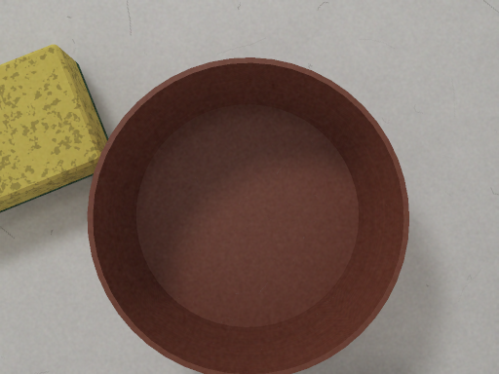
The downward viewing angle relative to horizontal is 88 degrees.
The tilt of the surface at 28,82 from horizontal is 0 degrees.
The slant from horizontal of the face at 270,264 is 0 degrees.
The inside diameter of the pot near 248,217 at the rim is 15.6 cm.
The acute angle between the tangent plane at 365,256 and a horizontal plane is 81 degrees.
